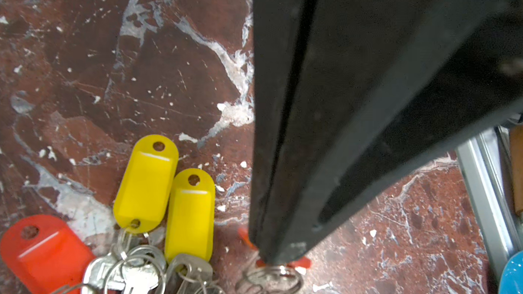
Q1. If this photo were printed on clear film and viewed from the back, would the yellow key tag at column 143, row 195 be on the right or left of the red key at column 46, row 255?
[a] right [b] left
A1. b

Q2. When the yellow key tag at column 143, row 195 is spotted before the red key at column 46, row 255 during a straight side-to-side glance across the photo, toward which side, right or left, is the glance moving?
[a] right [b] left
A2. b

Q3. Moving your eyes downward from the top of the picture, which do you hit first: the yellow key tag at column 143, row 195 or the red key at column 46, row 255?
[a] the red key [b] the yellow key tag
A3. b

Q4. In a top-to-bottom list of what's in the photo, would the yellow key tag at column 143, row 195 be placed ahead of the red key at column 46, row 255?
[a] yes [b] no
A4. a

